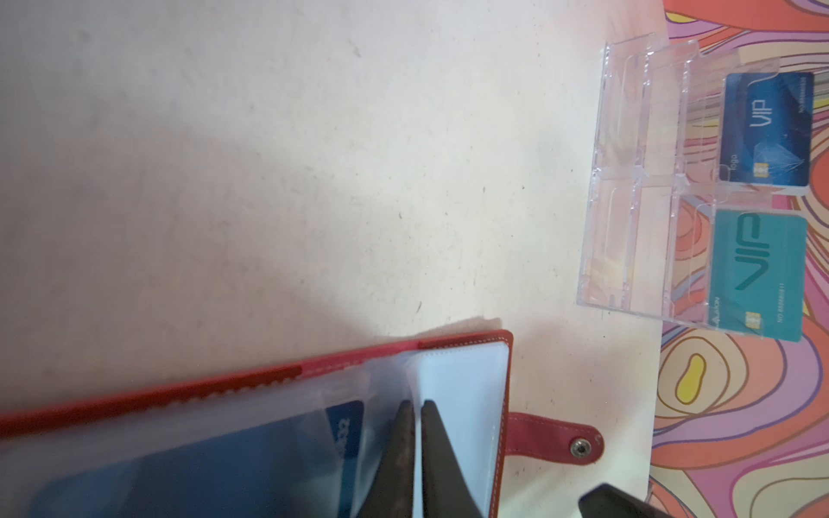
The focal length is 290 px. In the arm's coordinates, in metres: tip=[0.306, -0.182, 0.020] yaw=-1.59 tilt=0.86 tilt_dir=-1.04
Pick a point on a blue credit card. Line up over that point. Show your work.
Blue credit card: at (758, 254)
Going straight down, the gripper lands at: (408, 414)
Gap right in the image ≈ 0.270 m
Gap up in the image ≈ 0.042 m
Image right, in the arm's axes = (cos(yaw), sin(yaw)) = (cos(-1.59), sin(-1.59)) = (-0.019, -1.000)
Image up, in the arm's axes = (-sin(yaw), cos(yaw)) = (1.000, -0.019)
Move = gap right × image right + gap up × image up = 0.270 × (-0.019, -1.000) + 0.042 × (1.000, -0.019) = (0.037, -0.271) m
Goal = tip + move = (0.306, -0.182) + (0.037, -0.271) = (0.343, -0.453) m
Length of the move = √(0.037² + (-0.271)²) = 0.274 m
Lined up before the move (within 0.02 m)? 0.274 ≥ 0.02, so no
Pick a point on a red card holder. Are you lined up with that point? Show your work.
Red card holder: at (539, 437)
Going straight down, the gripper lands at: (408, 414)
Gap right in the image ≈ 0.081 m
Gap up in the image ≈ -0.040 m
Image right, in the arm's axes = (cos(yaw), sin(yaw)) = (cos(-1.59), sin(-1.59)) = (-0.019, -1.000)
Image up, in the arm's axes = (-sin(yaw), cos(yaw)) = (1.000, -0.019)
Move = gap right × image right + gap up × image up = 0.081 × (-0.019, -1.000) + (-0.040) × (1.000, -0.019) = (-0.042, -0.080) m
Goal = tip + move = (0.306, -0.182) + (-0.042, -0.080) = (0.264, -0.262) m
Length of the move = √((-0.042)² + (-0.080)²) = 0.090 m
Lined up (within 0.02 m)? 0.090 ≥ 0.02, so no
